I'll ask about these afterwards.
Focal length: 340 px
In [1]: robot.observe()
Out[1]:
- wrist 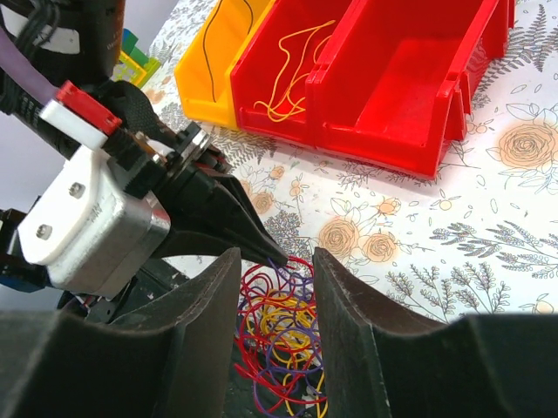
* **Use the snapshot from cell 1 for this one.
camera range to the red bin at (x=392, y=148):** 287 millimetres
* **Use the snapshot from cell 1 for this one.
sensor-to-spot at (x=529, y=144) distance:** 270 millimetres
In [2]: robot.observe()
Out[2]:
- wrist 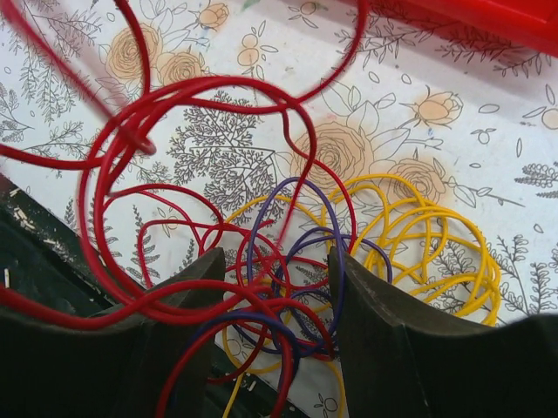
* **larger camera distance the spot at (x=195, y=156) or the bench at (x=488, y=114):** The spot at (x=195, y=156)
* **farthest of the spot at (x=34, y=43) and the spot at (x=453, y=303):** The spot at (x=34, y=43)
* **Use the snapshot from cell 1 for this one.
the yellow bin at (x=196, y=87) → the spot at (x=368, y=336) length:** 483 millimetres
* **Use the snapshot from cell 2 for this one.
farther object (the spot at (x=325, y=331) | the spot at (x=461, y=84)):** The spot at (x=461, y=84)
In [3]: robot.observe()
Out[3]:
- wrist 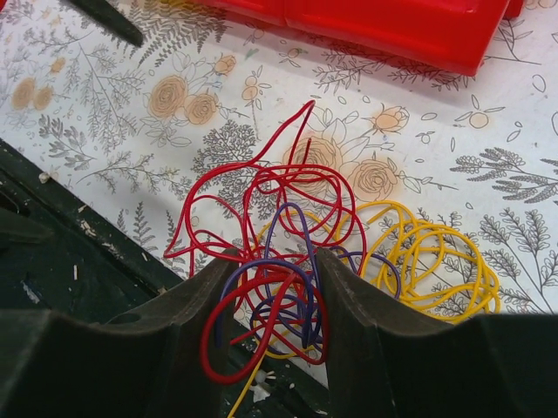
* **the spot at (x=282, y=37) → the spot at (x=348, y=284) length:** 215 millimetres
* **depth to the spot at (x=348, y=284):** 99 millimetres
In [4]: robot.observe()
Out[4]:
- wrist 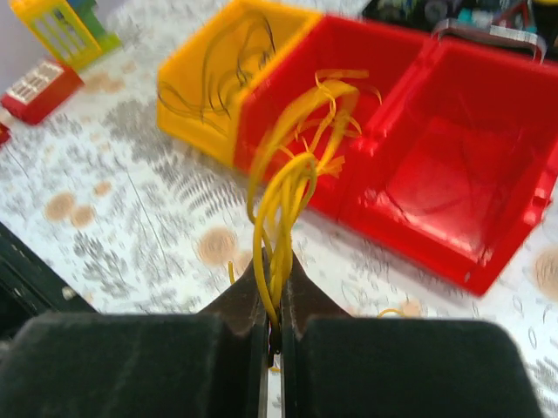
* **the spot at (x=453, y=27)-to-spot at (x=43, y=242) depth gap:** 50 millimetres
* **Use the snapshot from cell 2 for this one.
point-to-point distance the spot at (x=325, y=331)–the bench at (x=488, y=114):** 121 millimetres
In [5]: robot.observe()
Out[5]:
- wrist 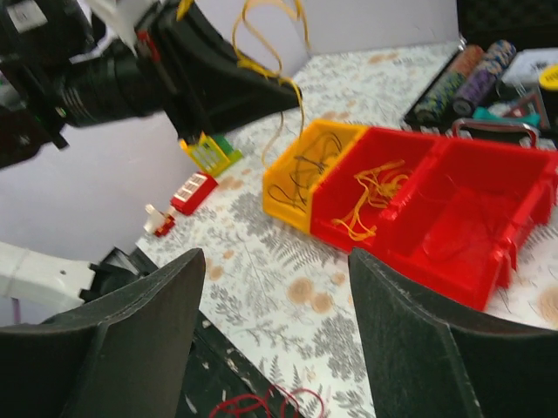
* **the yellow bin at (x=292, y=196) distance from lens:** 590 millimetres
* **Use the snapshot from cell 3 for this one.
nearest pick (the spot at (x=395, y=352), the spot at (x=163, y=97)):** The spot at (x=395, y=352)
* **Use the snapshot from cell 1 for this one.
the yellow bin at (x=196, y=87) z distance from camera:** 479 millimetres
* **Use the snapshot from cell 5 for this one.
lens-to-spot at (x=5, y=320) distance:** 698 millimetres
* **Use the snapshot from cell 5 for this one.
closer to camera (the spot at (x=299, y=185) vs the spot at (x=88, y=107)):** The spot at (x=88, y=107)
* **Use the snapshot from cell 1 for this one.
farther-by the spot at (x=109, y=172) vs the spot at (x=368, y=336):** 71 millimetres
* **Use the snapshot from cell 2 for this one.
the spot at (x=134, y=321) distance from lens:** 72 millimetres
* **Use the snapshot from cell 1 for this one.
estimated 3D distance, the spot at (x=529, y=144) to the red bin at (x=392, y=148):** 106 millimetres
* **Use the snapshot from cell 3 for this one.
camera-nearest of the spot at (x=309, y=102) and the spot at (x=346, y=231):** The spot at (x=346, y=231)
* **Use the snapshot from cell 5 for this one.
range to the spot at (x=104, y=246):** 803 millimetres
